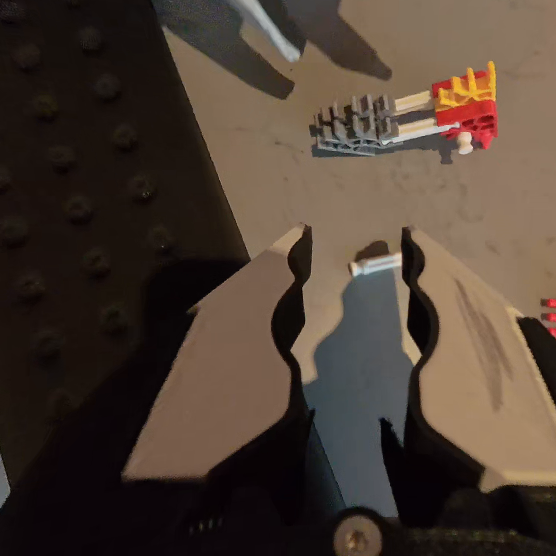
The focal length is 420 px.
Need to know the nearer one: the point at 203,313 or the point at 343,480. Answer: point at 203,313
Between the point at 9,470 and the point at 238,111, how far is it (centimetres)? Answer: 16.0
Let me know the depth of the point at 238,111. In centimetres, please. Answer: 19.6
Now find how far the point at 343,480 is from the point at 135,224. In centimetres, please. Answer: 12.6
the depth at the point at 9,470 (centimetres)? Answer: 15.7
